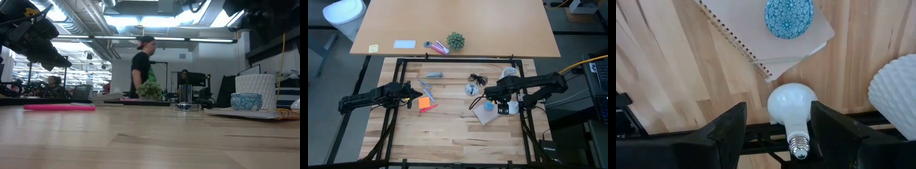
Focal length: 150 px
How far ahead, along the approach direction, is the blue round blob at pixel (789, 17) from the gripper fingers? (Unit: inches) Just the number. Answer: 4.1
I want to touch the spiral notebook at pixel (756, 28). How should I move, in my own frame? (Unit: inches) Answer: 0.9 left, then 2.1 up, then 6.1 forward
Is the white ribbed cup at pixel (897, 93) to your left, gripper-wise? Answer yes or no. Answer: no
